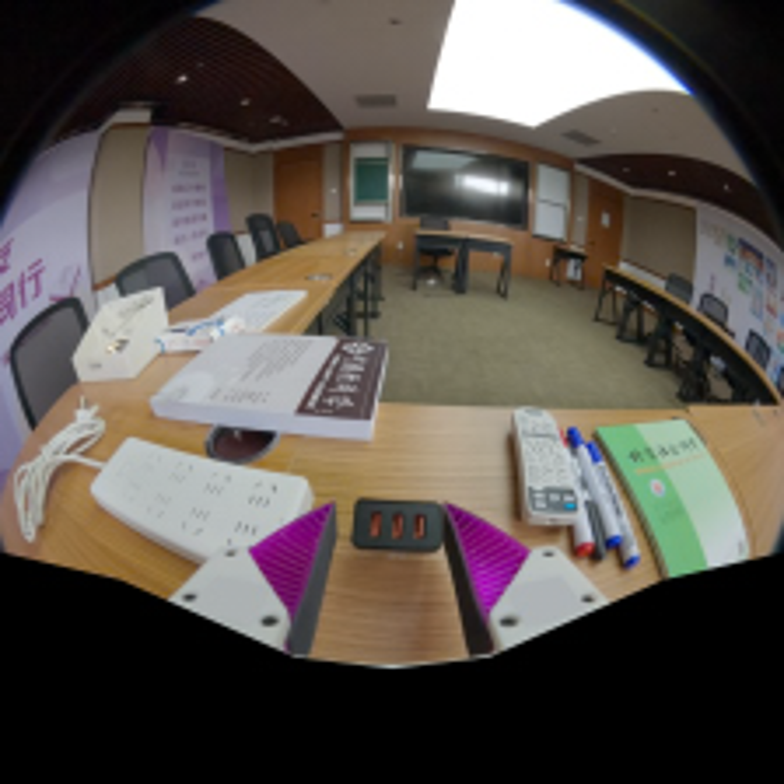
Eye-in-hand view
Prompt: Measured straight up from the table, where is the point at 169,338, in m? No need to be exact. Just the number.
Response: 0.03

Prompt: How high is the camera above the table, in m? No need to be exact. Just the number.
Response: 0.20

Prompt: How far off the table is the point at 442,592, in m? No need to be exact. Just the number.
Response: 0.00

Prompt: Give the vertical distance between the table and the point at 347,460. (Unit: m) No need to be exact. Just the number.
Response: 0.00

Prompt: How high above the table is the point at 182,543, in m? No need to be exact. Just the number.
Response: 0.03

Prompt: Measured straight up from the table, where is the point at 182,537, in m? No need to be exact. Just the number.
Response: 0.03

